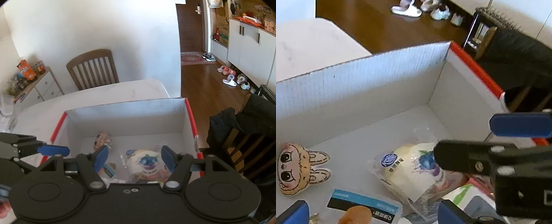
measured depth of the blueberry bread packet at 409,170: 25.1cm
farther-by the spot at pixel 430,85 vs the small bunny plush at 299,169: 10.8cm
lens-to-spot at pixel 320,7 distance: 188.4cm
camera-to-spot at pixel 496,55 distance: 59.4cm
the blueberry bread packet at 409,170 to the small bunny plush at 299,169 straight line: 10.6cm
distance camera to the spot at pixel 483,82: 28.1cm
